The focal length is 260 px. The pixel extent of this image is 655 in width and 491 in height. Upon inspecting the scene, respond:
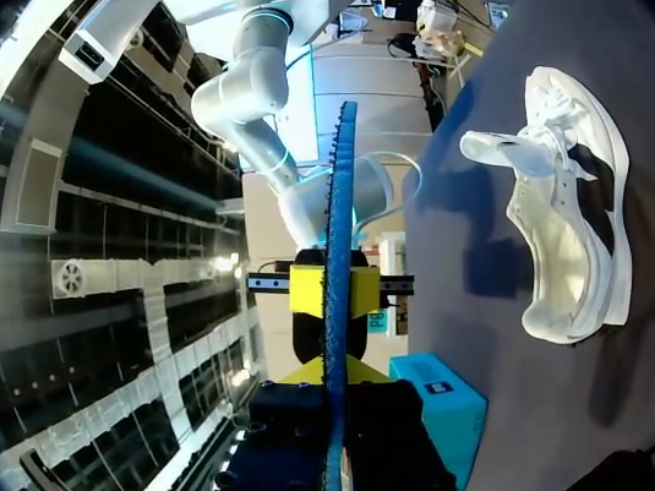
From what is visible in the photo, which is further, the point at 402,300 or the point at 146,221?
the point at 146,221

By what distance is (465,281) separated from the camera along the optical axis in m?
0.511

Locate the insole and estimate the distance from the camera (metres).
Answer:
(338,202), 0.091 metres

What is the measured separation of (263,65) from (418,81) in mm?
2550

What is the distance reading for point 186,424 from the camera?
13.011 ft

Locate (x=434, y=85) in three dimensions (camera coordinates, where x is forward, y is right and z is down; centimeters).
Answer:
(210.8, 106.0, -165.2)

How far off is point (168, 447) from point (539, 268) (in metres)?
6.090

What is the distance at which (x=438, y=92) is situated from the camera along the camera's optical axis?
6.686 ft

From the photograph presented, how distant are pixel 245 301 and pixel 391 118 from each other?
5769mm

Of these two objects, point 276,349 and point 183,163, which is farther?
point 183,163

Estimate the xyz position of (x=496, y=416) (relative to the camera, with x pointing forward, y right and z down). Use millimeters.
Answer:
(315, 304, 307)

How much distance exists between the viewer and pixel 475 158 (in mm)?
195

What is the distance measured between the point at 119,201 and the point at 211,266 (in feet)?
9.362

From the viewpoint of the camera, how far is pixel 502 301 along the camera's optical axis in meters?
0.361

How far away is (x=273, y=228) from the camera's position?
7.675ft

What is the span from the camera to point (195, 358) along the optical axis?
4766 millimetres

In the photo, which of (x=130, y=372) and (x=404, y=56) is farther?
(x=130, y=372)

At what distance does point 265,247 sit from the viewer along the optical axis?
7.786 feet
